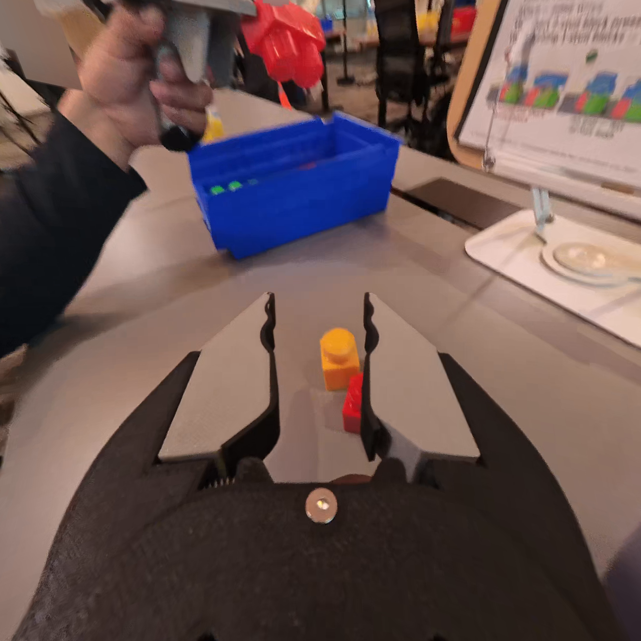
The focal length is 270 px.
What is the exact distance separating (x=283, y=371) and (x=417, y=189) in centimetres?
42.8

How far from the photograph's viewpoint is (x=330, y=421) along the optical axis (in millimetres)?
233

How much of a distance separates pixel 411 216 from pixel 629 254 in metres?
0.267

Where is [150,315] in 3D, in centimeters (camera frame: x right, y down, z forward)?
(-21.6, -0.7, 34.0)

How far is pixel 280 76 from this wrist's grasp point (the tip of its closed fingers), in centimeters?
18.9

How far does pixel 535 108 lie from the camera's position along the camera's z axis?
228 mm

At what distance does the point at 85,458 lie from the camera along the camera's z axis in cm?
23.0

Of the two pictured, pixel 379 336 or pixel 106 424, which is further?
pixel 106 424

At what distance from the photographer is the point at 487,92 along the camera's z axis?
0.253 m

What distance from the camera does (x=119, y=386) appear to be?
275 millimetres

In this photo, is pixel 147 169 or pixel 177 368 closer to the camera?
pixel 177 368

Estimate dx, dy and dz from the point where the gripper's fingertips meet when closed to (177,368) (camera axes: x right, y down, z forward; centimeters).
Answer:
(-4.5, 3.0, -6.7)

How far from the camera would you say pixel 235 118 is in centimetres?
96.8

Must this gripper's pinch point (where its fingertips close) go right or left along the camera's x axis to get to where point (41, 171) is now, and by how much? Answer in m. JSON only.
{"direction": "left", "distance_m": 0.270}

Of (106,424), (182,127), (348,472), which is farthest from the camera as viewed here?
(182,127)

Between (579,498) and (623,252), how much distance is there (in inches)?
12.54

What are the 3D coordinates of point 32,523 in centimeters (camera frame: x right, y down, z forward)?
(-21.5, 15.2, 20.1)

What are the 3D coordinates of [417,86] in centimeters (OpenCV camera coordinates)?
(83.8, -201.8, 232.4)

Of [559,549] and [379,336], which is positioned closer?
[559,549]

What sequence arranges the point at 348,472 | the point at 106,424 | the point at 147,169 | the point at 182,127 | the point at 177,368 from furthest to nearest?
1. the point at 147,169
2. the point at 182,127
3. the point at 106,424
4. the point at 348,472
5. the point at 177,368

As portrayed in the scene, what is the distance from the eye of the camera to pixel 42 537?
0.640 feet

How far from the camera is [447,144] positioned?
2.419 meters

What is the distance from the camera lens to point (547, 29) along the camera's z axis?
8.19 inches

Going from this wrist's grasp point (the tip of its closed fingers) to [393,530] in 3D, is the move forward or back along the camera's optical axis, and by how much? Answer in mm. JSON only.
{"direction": "back", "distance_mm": 106}

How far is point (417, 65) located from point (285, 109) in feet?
6.545

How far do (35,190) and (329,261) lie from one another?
1.037 feet

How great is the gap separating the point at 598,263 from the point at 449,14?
2115mm
